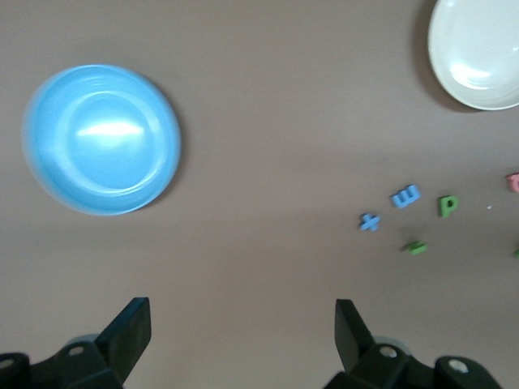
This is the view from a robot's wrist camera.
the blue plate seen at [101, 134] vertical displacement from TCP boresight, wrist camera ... 127 millimetres up.
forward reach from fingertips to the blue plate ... 283 millimetres.
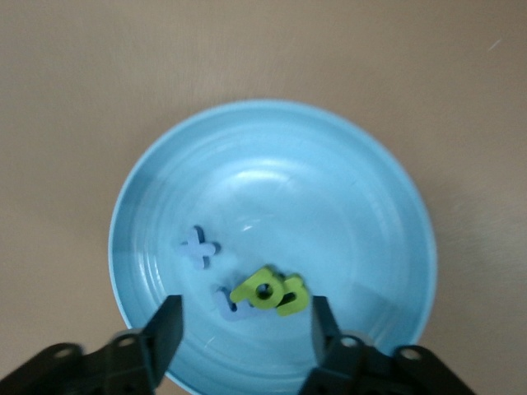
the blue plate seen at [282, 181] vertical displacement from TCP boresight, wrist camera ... 71 millimetres up.
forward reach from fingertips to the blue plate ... 48 millimetres.
